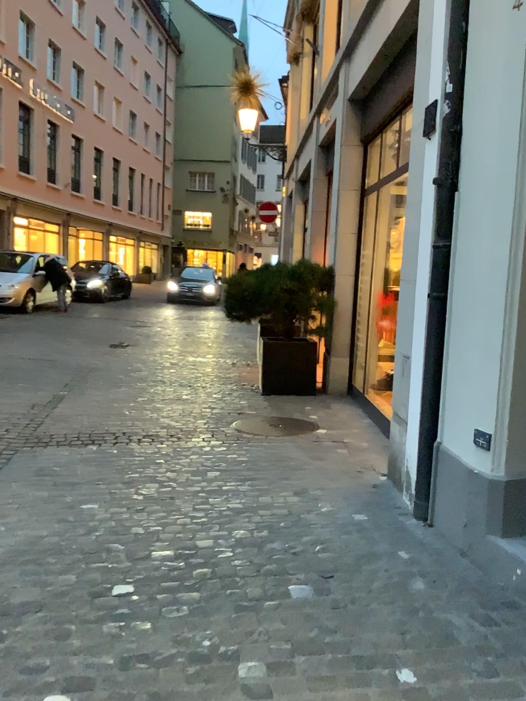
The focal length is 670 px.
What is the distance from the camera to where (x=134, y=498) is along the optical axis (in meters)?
3.80

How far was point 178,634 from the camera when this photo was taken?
2358 millimetres

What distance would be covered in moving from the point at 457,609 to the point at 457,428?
922 millimetres

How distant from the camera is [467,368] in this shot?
3.17m

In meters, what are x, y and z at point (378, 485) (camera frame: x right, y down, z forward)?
(0.71, 0.83, 4.15)

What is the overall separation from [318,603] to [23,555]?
4.42ft

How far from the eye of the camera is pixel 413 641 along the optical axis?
235 centimetres

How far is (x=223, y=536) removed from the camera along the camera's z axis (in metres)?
3.28

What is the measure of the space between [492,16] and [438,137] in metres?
0.64

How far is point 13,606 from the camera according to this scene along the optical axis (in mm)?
2549

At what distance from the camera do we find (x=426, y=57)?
152 inches

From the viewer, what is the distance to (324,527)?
3.44 m

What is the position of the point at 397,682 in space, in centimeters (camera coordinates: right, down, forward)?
(42, 104, 210)

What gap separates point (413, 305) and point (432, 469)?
101cm

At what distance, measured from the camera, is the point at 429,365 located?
365 centimetres

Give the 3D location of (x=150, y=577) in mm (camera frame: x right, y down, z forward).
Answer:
(-471, 949, 2803)

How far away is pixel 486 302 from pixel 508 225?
37 cm

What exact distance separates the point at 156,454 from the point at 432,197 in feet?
8.27
